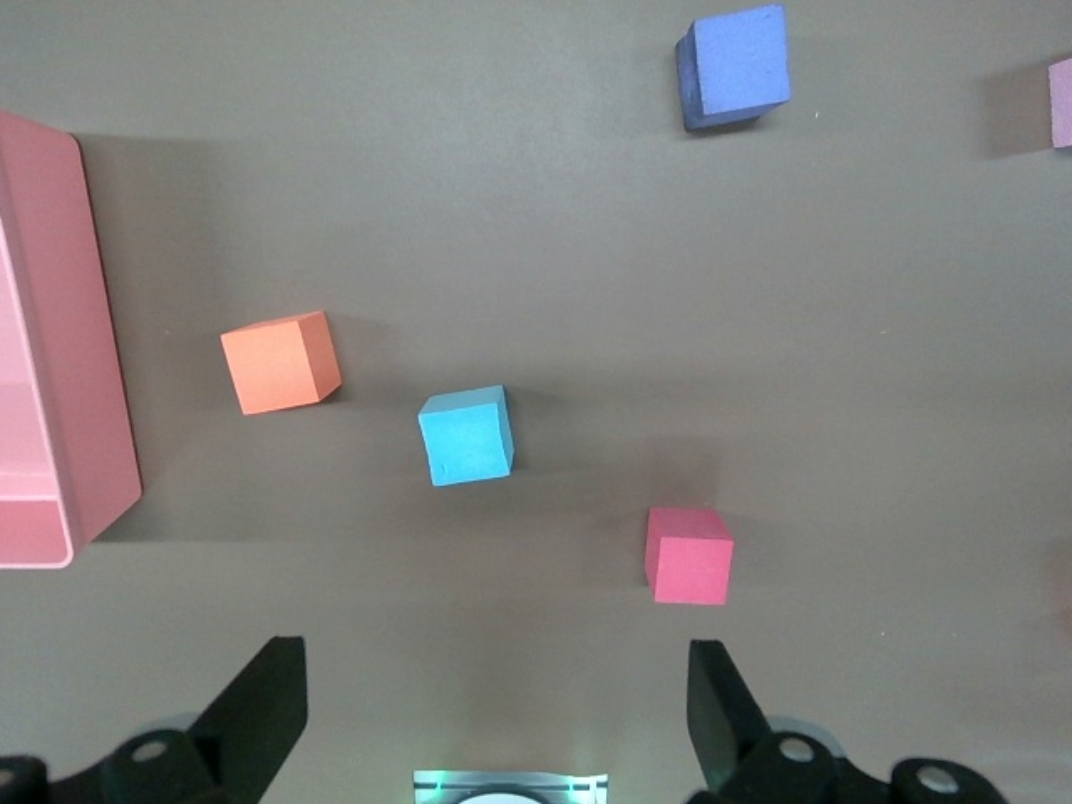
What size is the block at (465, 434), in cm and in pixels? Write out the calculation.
Real span ≈ 7.0 cm
Endpoints: (459, 393), (473, 481)
Span in the image = √((473 - 459)² + (481 - 393)²) = 89 px
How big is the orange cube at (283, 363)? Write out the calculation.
Real span ≈ 7.9 cm
Endpoints: (232, 376), (334, 351)
Span in the image = √((334 - 232)² + (376 - 351)²) = 105 px
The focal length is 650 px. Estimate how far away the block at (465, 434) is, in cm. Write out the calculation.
Depth = focal length × real span / span in the image = 650 × 7.0 / 89 = 51.1 cm
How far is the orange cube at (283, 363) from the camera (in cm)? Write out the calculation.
Depth = focal length × real span / span in the image = 650 × 7.9 / 105 = 48.9 cm
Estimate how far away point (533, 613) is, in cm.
60.1
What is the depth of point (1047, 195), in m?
0.50
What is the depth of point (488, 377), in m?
0.54
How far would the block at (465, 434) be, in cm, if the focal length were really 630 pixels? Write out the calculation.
Depth = focal length × real span / span in the image = 630 × 7.0 / 89 = 49.6 cm
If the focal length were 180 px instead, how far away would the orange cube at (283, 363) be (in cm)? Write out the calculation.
Depth = focal length × real span / span in the image = 180 × 7.9 / 105 = 13.5 cm
